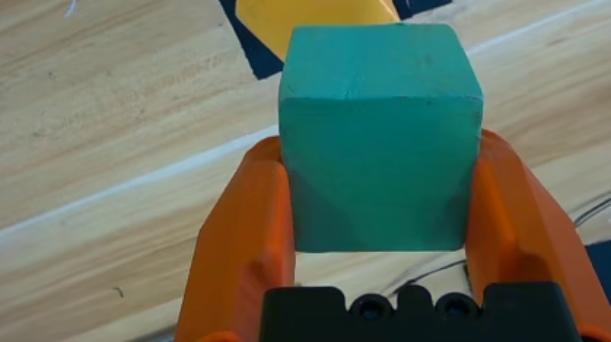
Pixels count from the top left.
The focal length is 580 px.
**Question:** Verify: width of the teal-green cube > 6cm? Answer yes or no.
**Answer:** no

